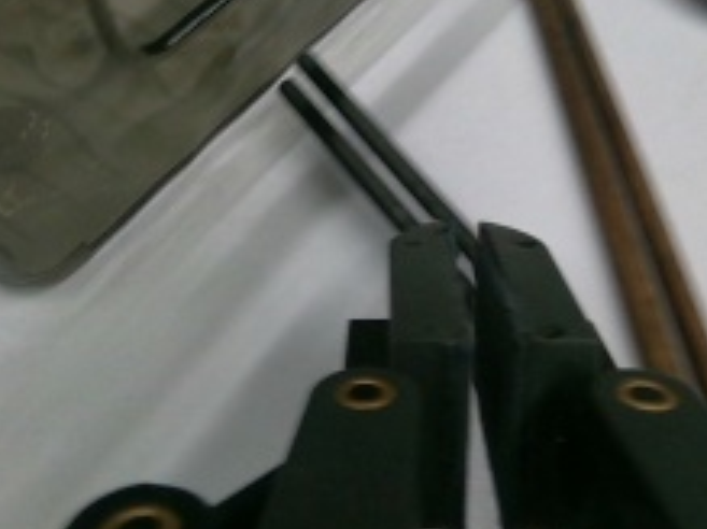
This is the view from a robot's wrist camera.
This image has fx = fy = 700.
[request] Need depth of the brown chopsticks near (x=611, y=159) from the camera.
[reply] 14.3 cm.
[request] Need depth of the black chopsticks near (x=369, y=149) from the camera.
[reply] 14.7 cm.
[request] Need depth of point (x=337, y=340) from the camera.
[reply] 12.8 cm.
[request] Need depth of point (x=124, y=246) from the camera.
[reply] 13.6 cm.
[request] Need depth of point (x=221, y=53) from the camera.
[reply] 13.0 cm.
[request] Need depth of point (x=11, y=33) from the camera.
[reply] 9.2 cm.
